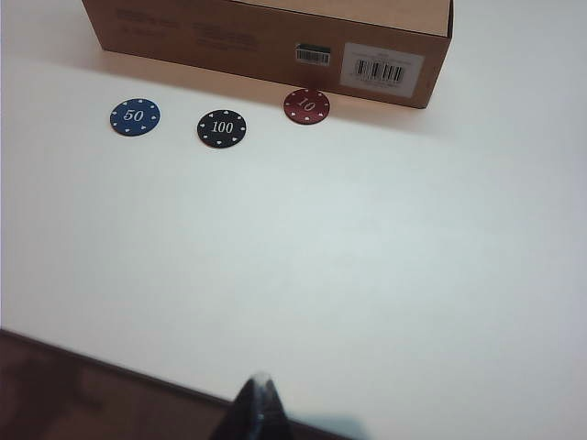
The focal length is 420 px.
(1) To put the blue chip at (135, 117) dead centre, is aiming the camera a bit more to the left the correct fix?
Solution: yes
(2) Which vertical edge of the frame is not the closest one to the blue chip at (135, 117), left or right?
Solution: right
